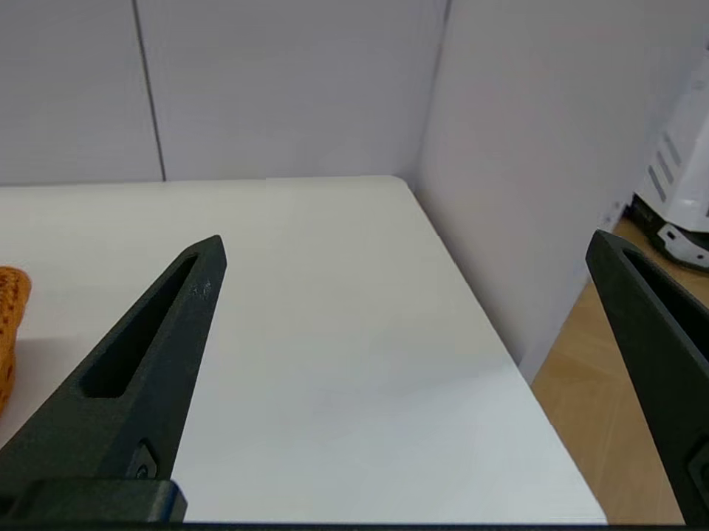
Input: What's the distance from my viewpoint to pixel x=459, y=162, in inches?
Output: 24.4
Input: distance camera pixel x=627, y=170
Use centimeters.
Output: 35.5
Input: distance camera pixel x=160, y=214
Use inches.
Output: 24.0
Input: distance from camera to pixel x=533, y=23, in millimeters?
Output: 455
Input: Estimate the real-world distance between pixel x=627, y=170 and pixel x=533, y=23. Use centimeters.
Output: 19.3
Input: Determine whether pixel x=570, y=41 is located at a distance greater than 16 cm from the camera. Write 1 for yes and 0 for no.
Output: 1
